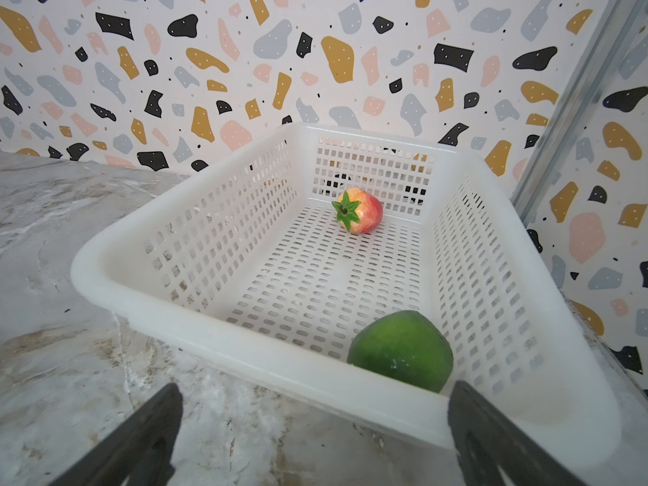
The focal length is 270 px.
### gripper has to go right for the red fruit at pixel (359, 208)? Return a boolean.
True

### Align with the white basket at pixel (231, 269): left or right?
left

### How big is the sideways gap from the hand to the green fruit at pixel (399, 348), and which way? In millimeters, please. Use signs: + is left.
-56

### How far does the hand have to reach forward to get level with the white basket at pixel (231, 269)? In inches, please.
6.5

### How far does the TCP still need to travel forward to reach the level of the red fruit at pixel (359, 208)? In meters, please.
0.251

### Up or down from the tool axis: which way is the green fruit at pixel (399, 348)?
down

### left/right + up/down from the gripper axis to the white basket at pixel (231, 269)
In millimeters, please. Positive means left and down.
81, 56

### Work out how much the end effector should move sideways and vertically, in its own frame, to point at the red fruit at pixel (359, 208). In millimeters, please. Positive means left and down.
-55, 29

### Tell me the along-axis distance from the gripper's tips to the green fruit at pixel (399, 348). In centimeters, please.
6.8

